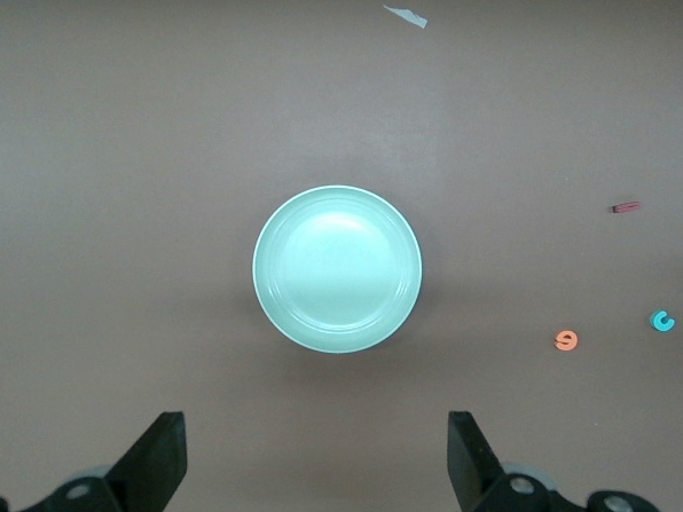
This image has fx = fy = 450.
The real-world distance between the surface at x=589, y=414 and the surface at x=511, y=286 is approximately 19 centimetres.
The surface at x=589, y=414 lies at roughly 55 centimetres from the camera.
As far as I can tell, the surface at x=500, y=87 is 51 centimetres from the camera.
From the lens, the surface at x=110, y=118 is about 53 centimetres away.
The distance from the camera to the surface at x=271, y=186 comes out to 53 centimetres.
The z-distance from the camera to the surface at x=224, y=133 is 53 centimetres.
